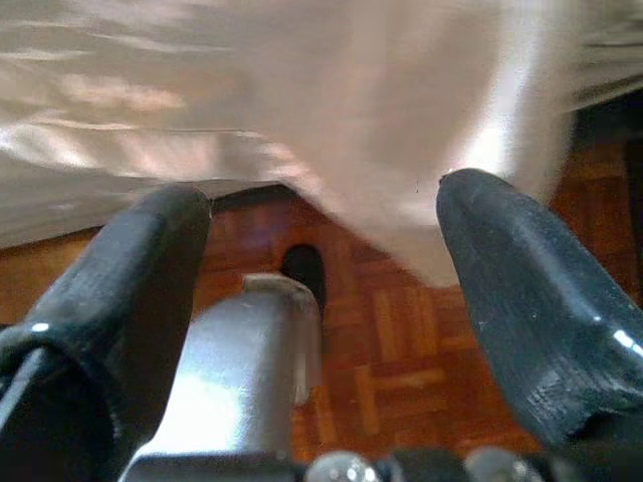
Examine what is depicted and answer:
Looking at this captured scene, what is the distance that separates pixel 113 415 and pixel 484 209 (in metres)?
0.07

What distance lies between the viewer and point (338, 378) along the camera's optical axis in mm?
708

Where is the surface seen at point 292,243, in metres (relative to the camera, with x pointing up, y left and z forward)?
(-0.010, 0.046, 0.667)

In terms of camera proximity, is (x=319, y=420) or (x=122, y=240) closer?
(x=122, y=240)

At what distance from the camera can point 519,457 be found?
4.6 cm

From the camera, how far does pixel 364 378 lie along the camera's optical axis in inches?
27.94

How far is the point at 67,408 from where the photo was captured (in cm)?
5.5

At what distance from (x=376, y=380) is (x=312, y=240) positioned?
10.86 inches

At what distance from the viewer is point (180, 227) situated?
0.08 metres

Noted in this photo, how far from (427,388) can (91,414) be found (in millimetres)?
738

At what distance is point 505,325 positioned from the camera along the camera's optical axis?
6.9 cm

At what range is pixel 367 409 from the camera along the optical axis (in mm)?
720

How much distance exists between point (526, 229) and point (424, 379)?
2.335ft

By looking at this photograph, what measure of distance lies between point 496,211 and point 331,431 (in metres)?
0.74

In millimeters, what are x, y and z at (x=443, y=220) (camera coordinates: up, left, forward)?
(4, -29, 96)

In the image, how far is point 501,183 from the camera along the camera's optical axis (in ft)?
0.26

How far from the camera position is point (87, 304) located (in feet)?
0.18

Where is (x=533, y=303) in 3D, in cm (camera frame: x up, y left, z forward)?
(-1.0, -3.3, 6.3)

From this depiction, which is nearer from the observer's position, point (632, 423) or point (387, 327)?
point (632, 423)

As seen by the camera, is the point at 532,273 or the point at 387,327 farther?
the point at 387,327
